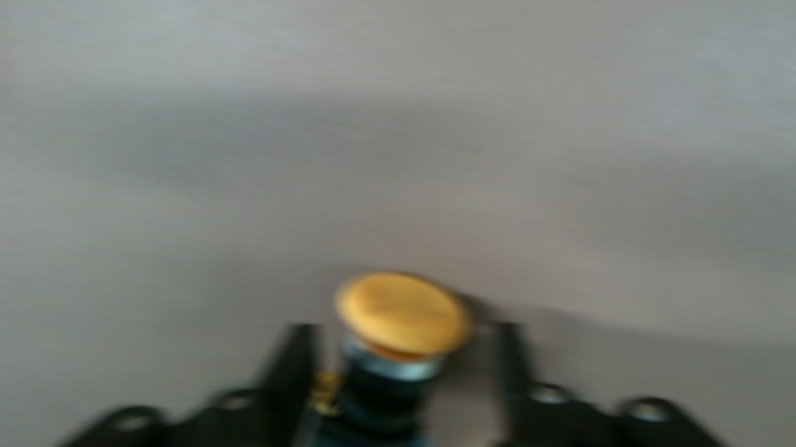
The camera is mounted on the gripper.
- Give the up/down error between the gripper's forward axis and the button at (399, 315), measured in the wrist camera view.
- Aligning the fingers with the button at (399, 315), as seen in the wrist camera, takes a vertical move of 1.4 cm up.
